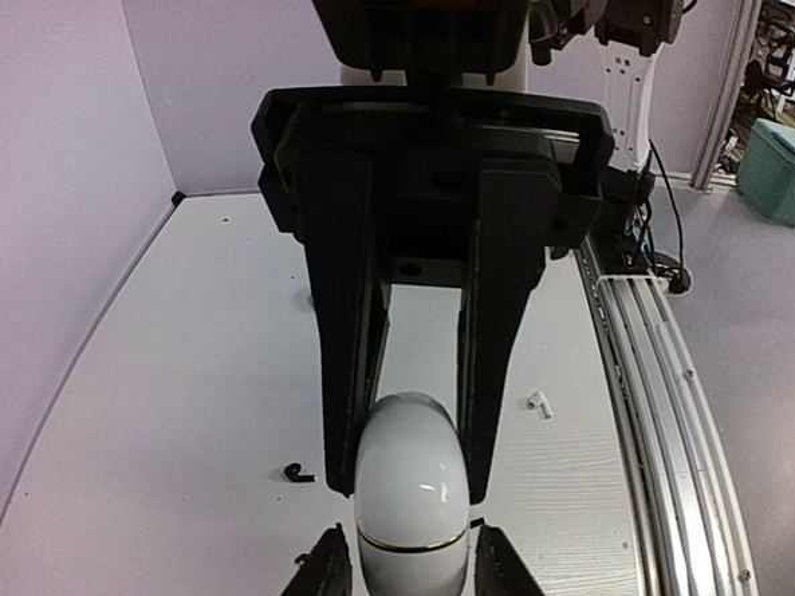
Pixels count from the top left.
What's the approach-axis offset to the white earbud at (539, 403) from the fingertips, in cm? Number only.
32
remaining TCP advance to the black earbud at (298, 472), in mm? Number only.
255
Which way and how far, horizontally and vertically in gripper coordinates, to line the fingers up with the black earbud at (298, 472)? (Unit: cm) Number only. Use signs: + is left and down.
(12, 24)
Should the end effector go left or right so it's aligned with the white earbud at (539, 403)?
right
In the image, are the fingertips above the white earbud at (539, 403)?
no
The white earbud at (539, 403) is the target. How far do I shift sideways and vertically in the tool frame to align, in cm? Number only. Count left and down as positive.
(-13, 20)
